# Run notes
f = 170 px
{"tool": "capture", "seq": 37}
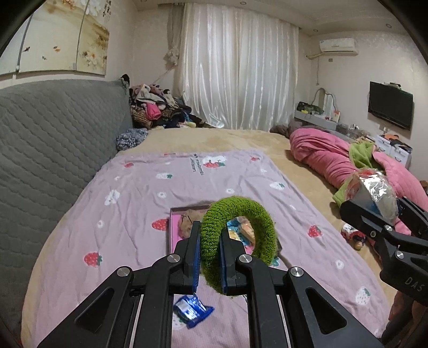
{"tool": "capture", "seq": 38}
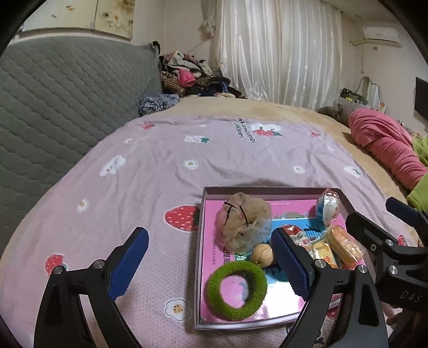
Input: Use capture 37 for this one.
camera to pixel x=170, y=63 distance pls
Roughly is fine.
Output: 2.1 meters
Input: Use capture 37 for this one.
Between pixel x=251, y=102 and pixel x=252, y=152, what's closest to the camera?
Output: Pixel x=252, y=152
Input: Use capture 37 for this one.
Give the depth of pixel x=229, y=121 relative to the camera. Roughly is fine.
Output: 2.6 meters
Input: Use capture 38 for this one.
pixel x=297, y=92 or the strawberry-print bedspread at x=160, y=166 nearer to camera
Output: The strawberry-print bedspread at x=160, y=166
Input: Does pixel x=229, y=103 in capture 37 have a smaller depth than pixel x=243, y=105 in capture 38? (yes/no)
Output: No
